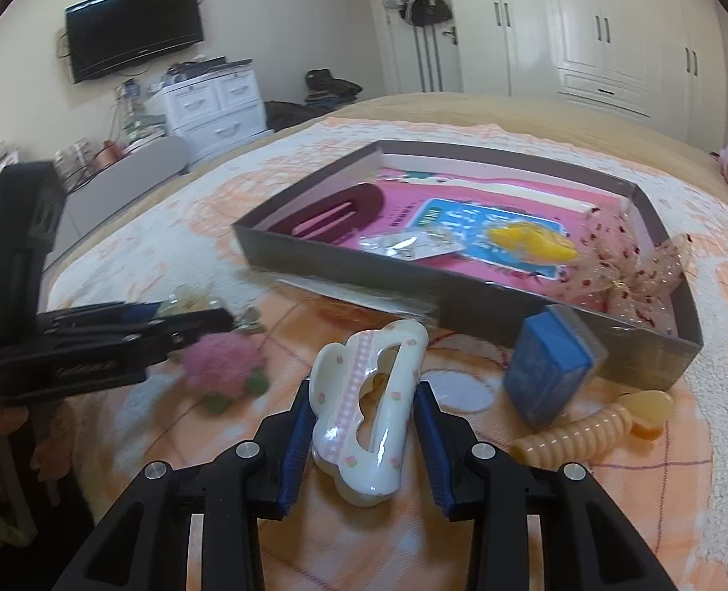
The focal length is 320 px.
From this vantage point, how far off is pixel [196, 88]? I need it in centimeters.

Maybe 108.4 cm.

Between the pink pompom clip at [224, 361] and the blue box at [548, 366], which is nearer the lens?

Closer: the blue box

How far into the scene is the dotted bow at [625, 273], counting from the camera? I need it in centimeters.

It's about 13.4 cm away.

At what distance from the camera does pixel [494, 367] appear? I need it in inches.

Pixel [494, 367] sits about 5.5 in away.

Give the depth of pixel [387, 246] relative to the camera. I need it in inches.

Roughly 7.8 in from the viewpoint.

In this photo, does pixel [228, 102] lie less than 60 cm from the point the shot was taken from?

no

